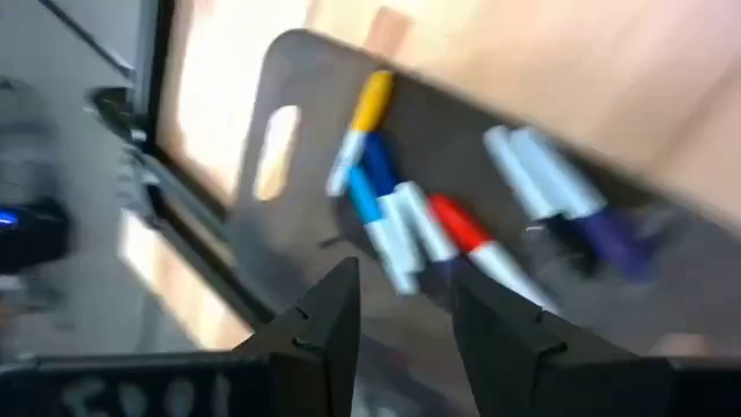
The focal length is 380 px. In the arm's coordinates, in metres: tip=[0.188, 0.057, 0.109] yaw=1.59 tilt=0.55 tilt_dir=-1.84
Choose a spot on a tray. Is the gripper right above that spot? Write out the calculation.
Tray: at (291, 139)
Going straight down, the gripper lands at: (499, 209)
Error right in the image ≈ -0.153 m
Error up in the image ≈ 0.038 m
Image right, in the arm's axes = (cos(yaw), sin(yaw)) = (cos(1.59), sin(1.59)) = (-0.019, 1.000)
Image up, in the arm's axes = (-sin(yaw), cos(yaw)) = (-1.000, -0.019)
Move = error right × image right + error up × image up = -0.153 × (-0.019, 1.000) + 0.038 × (-1.000, -0.019) = (-0.035, -0.154) m
Goal = tip + move = (0.188, 0.057) + (-0.035, -0.154) = (0.153, -0.097) m
Length of the move = √((-0.035)² + (-0.154)²) = 0.158 m
Lined up (within 0.02 m)? 0.158 ≥ 0.02, so no
